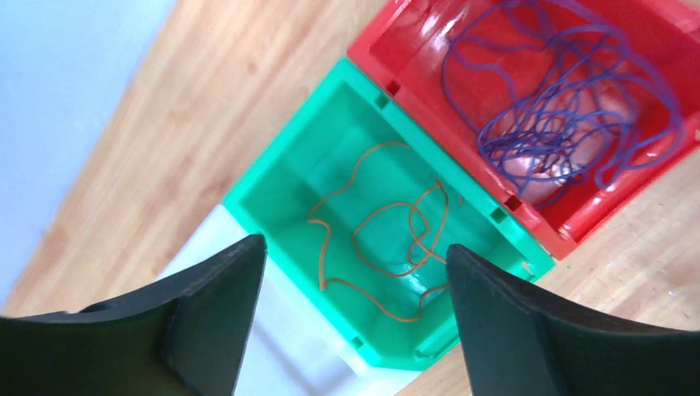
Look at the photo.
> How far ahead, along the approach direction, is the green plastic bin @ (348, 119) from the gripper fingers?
About 13.1 cm.
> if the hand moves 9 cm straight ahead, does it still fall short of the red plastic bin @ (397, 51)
Yes.
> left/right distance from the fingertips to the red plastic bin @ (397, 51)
2.5 cm to the right.
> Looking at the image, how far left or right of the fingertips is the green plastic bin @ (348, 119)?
0.7 cm to the left.
